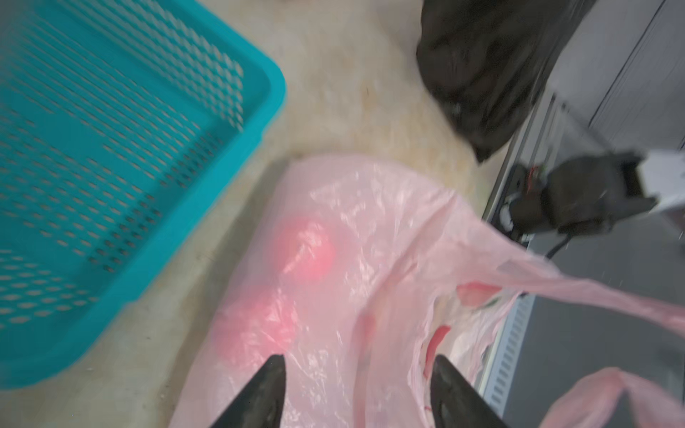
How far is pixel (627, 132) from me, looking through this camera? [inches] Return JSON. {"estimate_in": 19.8}
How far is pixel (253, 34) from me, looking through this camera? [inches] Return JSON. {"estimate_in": 12.7}
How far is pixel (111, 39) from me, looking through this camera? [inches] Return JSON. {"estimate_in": 9.8}
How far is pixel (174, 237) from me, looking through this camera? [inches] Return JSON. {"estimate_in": 6.4}
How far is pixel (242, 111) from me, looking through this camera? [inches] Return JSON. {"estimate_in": 9.7}
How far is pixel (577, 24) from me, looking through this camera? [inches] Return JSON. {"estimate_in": 10.9}
